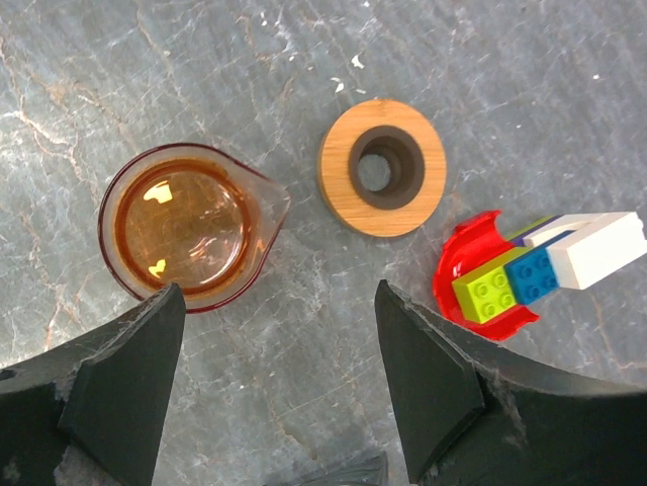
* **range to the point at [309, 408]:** 33.3 cm.
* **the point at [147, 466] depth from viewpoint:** 10.5 cm.
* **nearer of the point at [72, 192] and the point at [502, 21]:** The point at [72, 192].
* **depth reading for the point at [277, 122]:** 32.1 cm.
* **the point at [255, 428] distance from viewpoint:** 31.9 cm.
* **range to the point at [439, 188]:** 33.8 cm.
